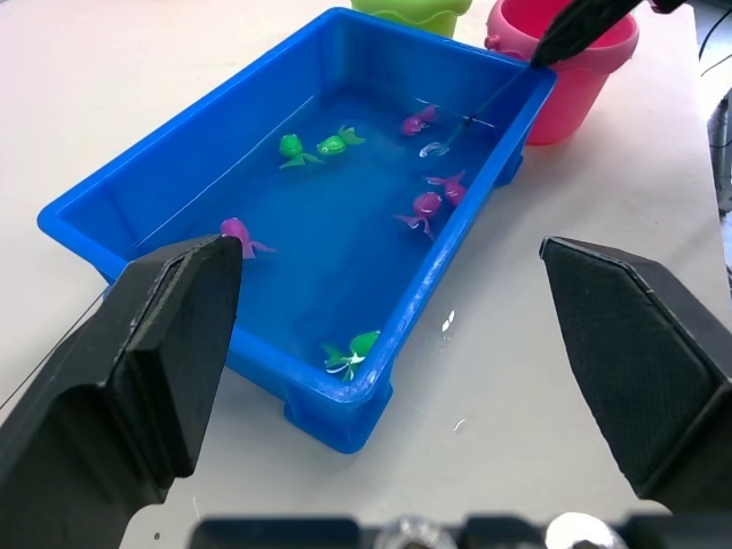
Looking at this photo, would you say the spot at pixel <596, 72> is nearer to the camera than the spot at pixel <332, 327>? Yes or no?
No.
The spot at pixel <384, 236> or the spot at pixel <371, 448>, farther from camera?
The spot at pixel <384, 236>.
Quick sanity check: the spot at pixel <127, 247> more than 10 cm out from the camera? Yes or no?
Yes.
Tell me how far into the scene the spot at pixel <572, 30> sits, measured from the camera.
30.0 cm.
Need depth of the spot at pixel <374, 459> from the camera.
24.2 cm.
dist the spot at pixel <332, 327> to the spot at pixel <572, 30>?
25.4 cm.
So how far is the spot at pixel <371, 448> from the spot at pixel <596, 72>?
31.7 cm.
